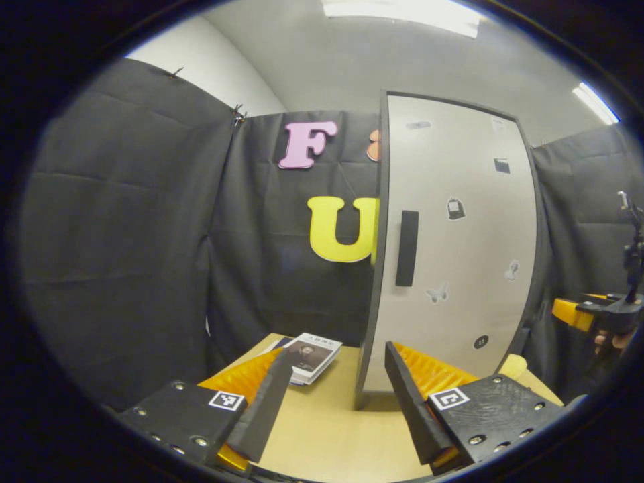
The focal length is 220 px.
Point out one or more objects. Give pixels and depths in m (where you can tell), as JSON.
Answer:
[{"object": "table", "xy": [324, 429]}, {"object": "shut cabinet door", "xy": [458, 248], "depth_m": 0.355}]

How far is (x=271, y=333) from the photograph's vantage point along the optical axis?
1015 mm

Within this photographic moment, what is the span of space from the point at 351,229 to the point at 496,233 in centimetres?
66.0

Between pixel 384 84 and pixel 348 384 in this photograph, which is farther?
pixel 384 84

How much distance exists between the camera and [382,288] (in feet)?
1.276

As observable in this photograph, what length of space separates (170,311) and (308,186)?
967mm

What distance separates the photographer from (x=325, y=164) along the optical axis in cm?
103.4

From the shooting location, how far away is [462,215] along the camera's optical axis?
0.353m

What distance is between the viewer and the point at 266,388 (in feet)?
0.281

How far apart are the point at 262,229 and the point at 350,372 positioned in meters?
0.838

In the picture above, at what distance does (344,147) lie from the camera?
1.029 m

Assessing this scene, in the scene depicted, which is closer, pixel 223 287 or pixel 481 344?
pixel 481 344

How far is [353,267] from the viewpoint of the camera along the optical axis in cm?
95.1

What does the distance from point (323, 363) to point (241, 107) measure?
1.729 metres

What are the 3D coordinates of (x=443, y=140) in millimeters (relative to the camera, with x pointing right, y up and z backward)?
(256, 250, -359)

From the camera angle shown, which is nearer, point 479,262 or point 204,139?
point 479,262

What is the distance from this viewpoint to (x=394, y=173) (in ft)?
1.249

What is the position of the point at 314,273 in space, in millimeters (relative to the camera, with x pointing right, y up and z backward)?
(-34, -168, -981)
